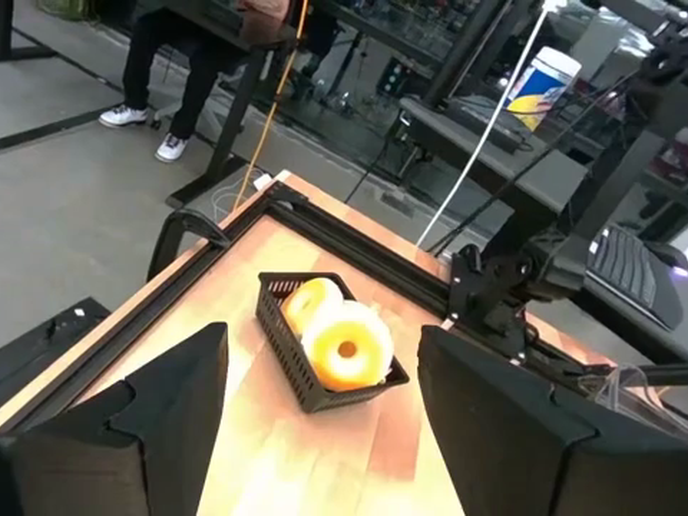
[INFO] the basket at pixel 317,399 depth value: 0.429 meters
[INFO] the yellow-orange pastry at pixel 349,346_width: 0.080 meters
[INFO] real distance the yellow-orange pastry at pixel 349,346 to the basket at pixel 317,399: 0.057 meters
